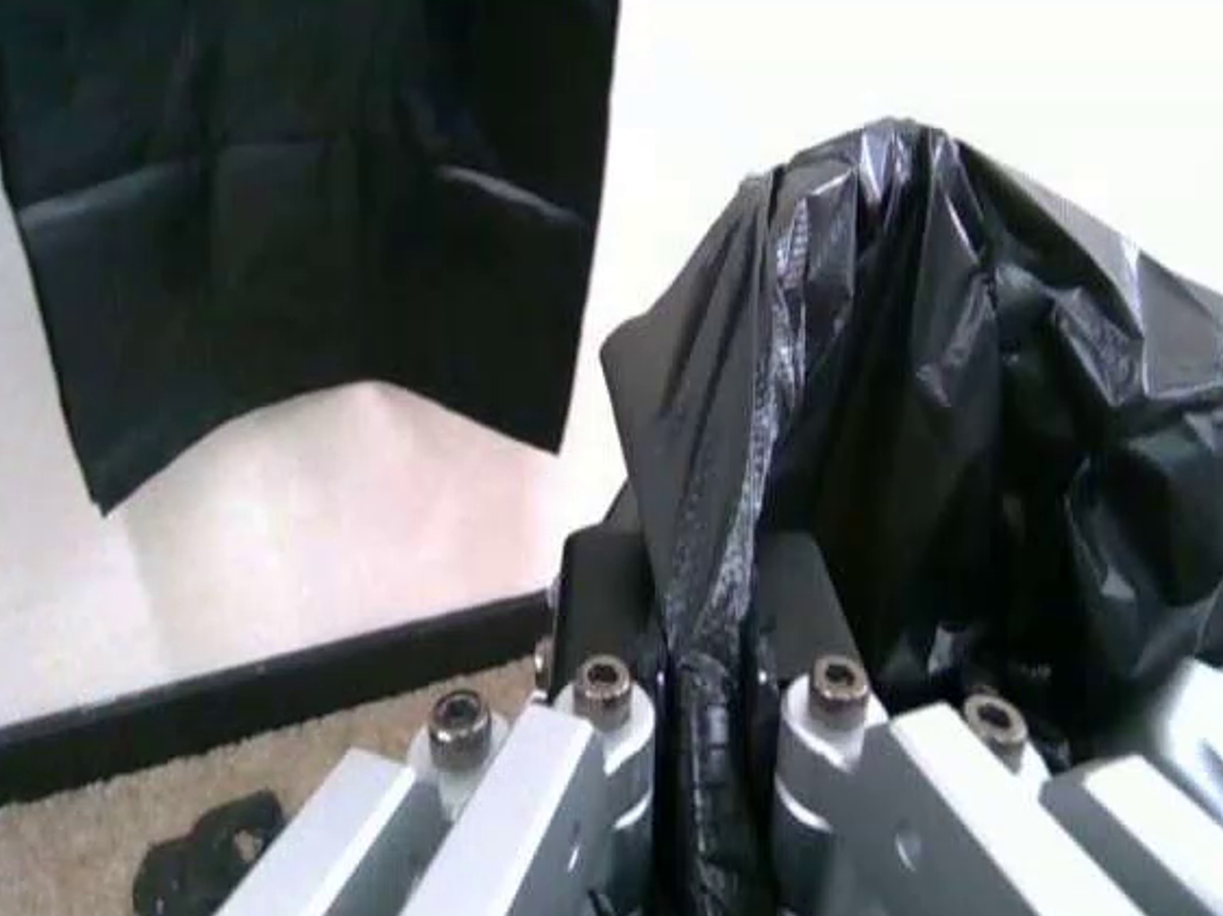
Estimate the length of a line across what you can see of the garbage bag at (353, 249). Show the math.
Physical span ≈ 25.4 cm
Opposite edges: (25, 249), (590, 249)
Span in pixels = 590 - 25 = 565 px
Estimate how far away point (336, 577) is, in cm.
51.0
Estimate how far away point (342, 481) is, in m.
0.478
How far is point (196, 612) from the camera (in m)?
0.466
